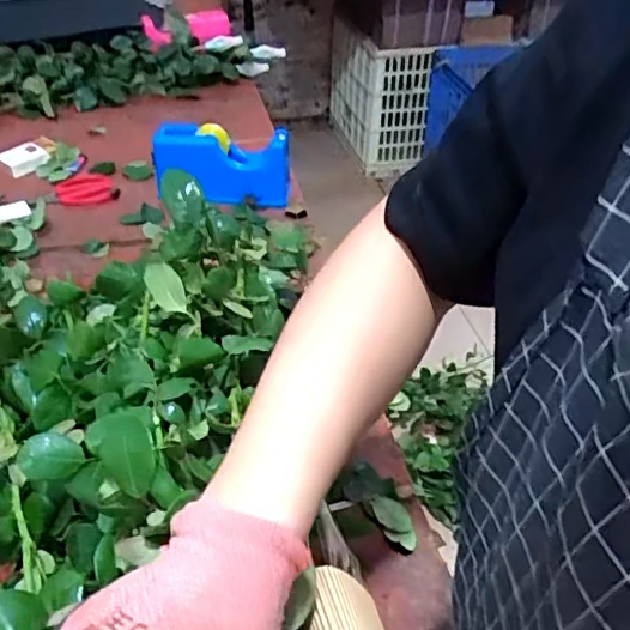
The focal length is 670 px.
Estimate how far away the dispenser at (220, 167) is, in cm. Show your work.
Edges: (151, 158), (290, 168)
Real span ≈ 20.5 cm
Span in the image = √((290 − 151)² + (168 − 158)²) = 139 px
Depth = focal length × real span ÷ span in the image = 670 × 20.5 ÷ 139 = 98.8 cm
